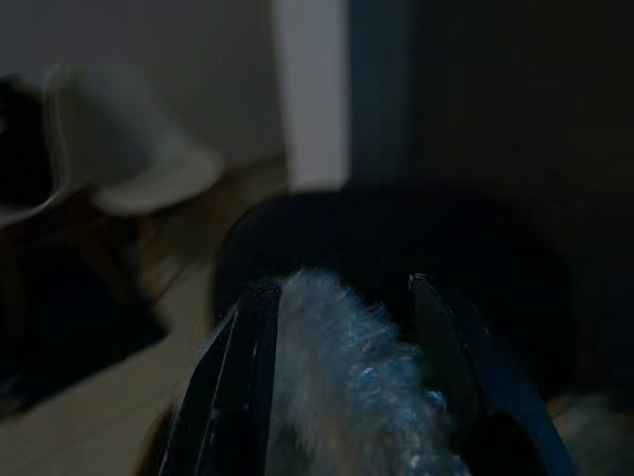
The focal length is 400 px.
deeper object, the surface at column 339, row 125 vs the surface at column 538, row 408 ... the surface at column 339, row 125
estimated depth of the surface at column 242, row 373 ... 75 millimeters
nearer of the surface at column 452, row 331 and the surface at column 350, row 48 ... the surface at column 452, row 331
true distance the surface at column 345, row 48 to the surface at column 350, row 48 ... 6 millimeters
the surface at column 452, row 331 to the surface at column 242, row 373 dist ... 43 millimeters
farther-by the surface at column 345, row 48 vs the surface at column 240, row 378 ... 451 millimeters
